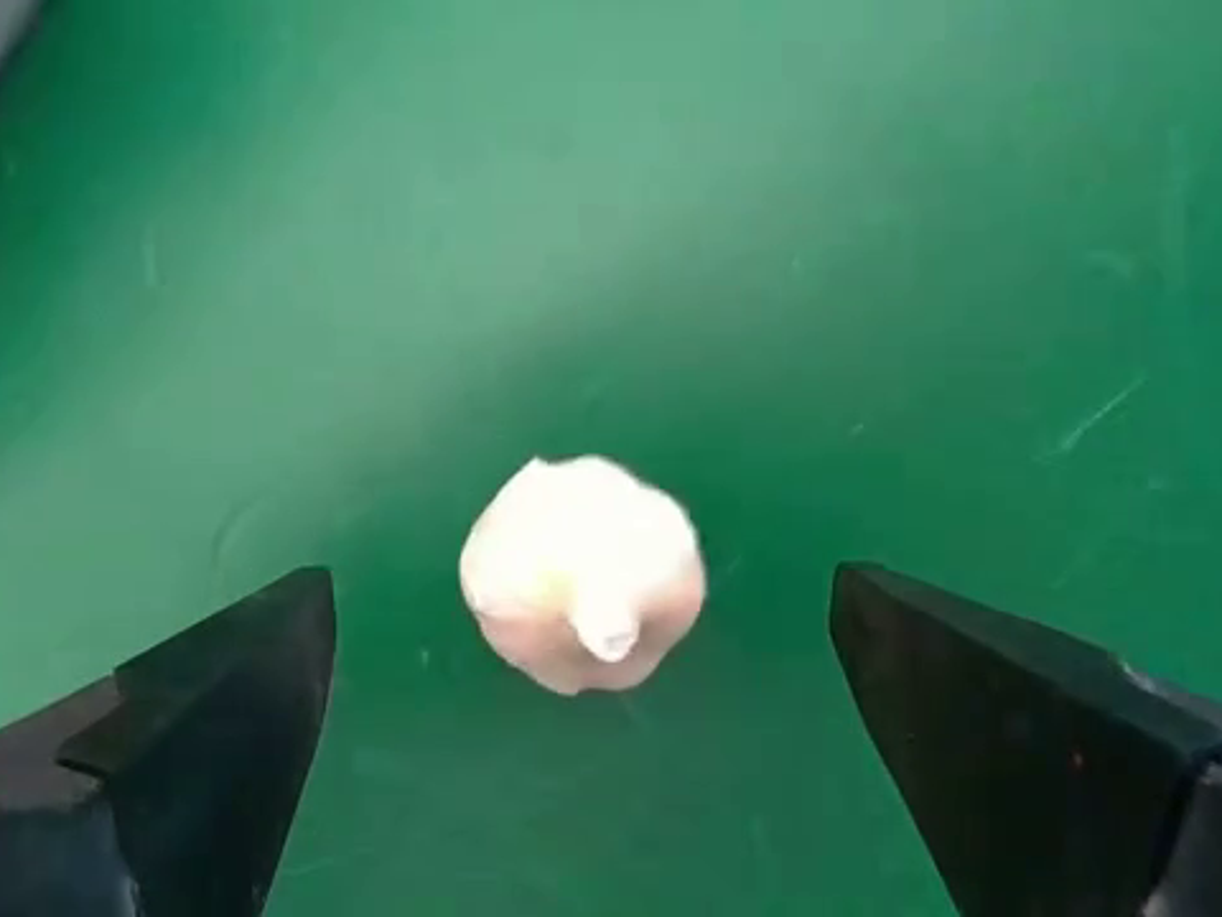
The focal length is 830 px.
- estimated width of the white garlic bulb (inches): 1.4
